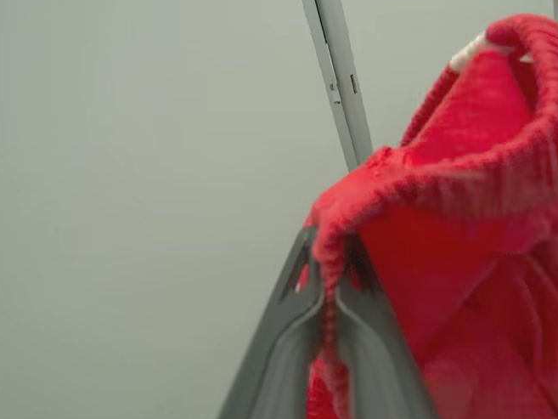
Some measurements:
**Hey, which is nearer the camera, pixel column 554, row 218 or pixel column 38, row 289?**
Pixel column 554, row 218, it seems.

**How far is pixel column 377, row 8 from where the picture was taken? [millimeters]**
Its depth is about 764 millimetres.

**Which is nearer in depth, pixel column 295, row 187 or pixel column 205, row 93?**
pixel column 205, row 93

